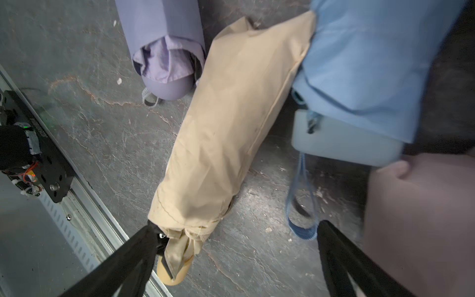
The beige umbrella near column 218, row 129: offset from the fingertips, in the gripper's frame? 0.4 inches to the left / 2.0 inches up / 1.2 inches forward
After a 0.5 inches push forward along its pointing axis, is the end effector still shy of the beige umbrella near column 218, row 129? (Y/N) Y
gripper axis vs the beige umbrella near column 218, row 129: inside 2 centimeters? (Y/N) N
